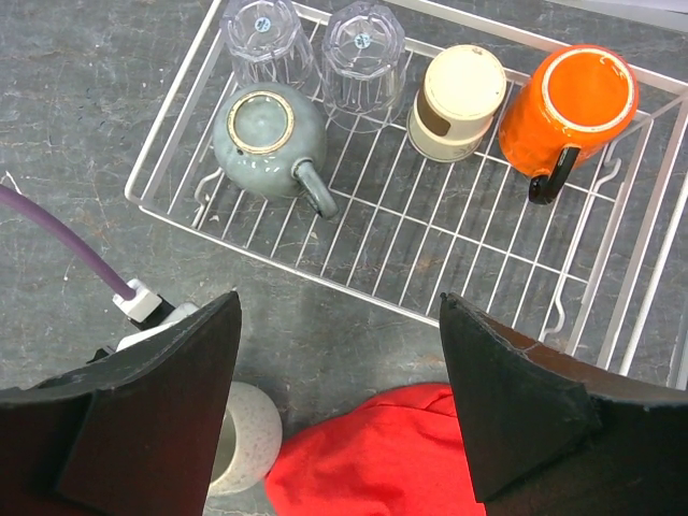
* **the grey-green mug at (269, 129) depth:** 33.1 cm
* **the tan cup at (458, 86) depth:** 33.2 cm
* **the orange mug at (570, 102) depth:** 32.3 cm
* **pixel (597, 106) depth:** 32.1 cm
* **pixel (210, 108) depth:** 47.9 cm
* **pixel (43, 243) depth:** 46.8 cm
